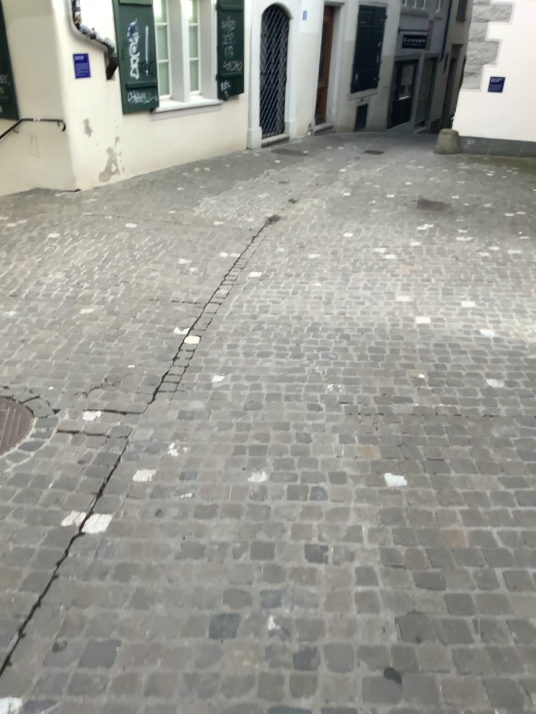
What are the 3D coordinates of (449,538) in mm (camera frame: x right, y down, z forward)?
(646, 670, 2094)

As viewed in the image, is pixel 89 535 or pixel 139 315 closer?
pixel 89 535

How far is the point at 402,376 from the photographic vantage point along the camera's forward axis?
3.32 meters

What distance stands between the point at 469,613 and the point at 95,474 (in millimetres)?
1530

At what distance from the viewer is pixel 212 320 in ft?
13.4

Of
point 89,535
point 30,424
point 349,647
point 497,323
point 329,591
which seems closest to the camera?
point 349,647

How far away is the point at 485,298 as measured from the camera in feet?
14.5

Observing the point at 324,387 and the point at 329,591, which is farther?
the point at 324,387

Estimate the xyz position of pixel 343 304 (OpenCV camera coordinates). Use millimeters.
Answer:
(559, -331, 4324)

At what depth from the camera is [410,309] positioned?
13.8 ft

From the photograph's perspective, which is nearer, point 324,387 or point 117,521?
point 117,521

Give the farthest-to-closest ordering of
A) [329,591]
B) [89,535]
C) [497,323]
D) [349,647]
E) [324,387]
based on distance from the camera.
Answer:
[497,323]
[324,387]
[89,535]
[329,591]
[349,647]

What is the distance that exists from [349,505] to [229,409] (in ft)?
3.07

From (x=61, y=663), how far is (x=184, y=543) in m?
0.56

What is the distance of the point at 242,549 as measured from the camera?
6.76 ft

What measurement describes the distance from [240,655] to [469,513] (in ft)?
3.38

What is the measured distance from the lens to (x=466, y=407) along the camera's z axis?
2.99 m

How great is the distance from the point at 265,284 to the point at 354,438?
7.24 feet

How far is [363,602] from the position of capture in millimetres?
1829

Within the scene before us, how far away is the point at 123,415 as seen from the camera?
116 inches

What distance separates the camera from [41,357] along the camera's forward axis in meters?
3.50

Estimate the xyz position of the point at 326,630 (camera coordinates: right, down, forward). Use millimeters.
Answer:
(175, 824, 1733)

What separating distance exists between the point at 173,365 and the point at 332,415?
1.06 m
